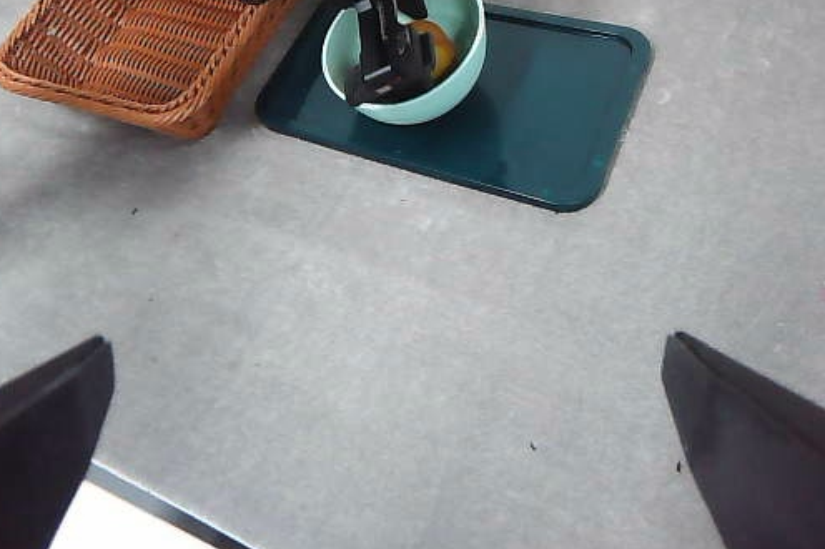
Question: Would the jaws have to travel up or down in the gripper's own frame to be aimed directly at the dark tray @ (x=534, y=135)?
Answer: down

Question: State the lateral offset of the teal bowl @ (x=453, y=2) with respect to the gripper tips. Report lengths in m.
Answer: right by 0.05 metres

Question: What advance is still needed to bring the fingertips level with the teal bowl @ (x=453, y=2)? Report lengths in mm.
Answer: 434 millimetres

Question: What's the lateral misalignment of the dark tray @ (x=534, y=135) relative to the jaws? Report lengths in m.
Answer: right by 0.10 metres

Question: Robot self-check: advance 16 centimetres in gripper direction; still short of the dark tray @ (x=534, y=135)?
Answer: yes

